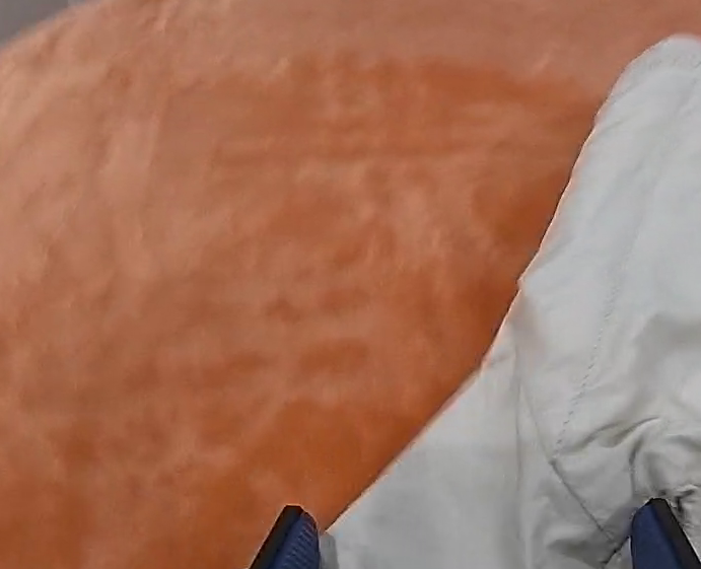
I need to know: is the surface at (535, 9) over 70cm from the camera? Answer: No
Range to the surface at (537, 94)? (in centimeters) Answer: 25.5cm
Estimate how far from the lens the surface at (254, 13) is. (in centimeters) Answer: 30.4cm
Does the orange bedspread near (89, 288) appear closer to the camera than the surface at (317, 468) in this picture? Answer: No
how far away is the orange bedspread near (89, 288) from the surface at (537, 94)
(in centimeters) Answer: 19.4cm
What's the distance from my viewpoint to the surface at (204, 314)? (in centimeters) Answer: 16.6cm
Tell me the distance between the surface at (171, 377) and the surface at (535, 9). (in centimeters) Answer: 29.8cm
Less than 10cm between the lens and the surface at (161, 141)? Answer: No
